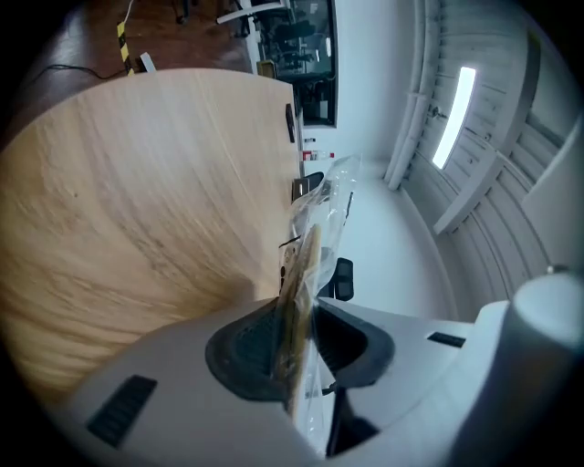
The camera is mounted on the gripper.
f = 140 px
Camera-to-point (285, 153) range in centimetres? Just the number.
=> 39.5
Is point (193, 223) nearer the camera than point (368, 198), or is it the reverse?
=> point (193, 223)
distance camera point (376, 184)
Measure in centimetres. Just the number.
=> 240.5
